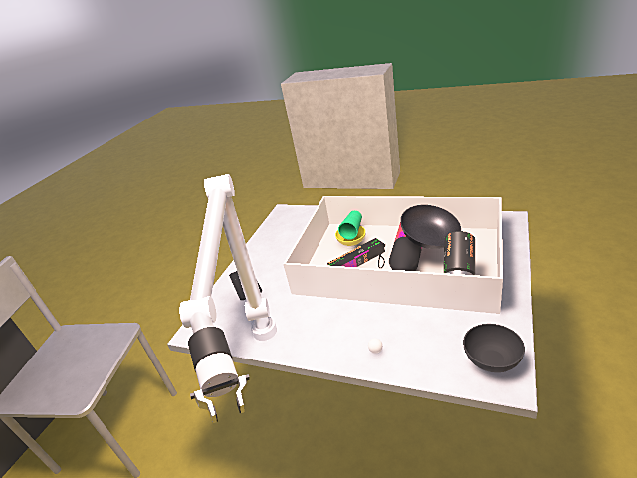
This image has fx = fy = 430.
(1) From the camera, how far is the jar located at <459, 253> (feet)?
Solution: roughly 3.8 feet
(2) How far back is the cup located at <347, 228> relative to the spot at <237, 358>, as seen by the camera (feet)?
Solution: roughly 1.1 feet
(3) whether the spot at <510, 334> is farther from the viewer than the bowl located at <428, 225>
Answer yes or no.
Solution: no
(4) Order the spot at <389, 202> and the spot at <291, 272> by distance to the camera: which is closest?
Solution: the spot at <291, 272>
